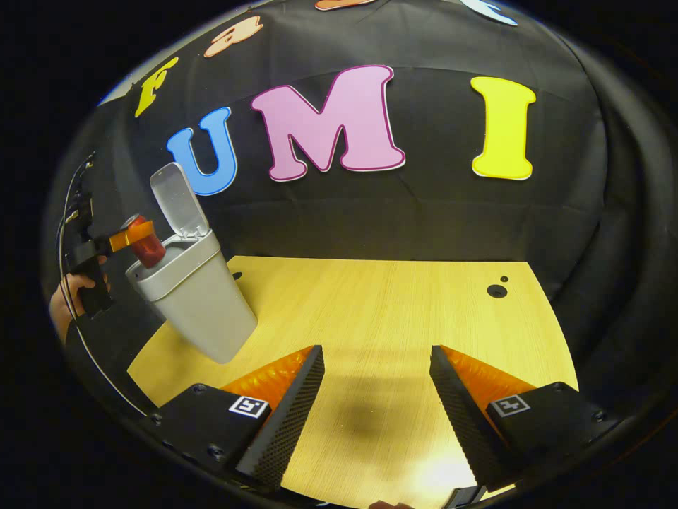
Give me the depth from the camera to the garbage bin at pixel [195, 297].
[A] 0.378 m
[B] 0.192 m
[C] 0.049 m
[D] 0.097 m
A
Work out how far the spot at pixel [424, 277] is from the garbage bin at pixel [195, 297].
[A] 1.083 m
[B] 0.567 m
B
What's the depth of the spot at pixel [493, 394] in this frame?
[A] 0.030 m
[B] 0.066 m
B
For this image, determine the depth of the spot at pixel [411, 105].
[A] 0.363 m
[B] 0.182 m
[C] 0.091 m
A
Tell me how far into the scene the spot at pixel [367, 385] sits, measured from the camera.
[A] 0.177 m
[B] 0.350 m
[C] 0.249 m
B
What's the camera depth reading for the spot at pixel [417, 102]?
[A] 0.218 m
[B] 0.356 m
B
